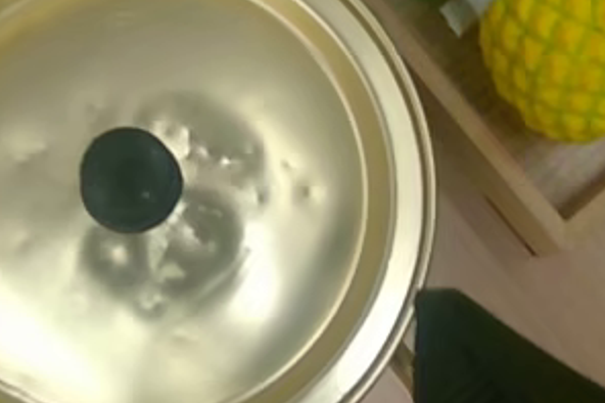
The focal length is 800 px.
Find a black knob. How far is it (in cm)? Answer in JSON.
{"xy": [129, 168], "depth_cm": 19.9}
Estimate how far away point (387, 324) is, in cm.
22.4
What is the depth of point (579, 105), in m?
0.26
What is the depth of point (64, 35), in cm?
23.7
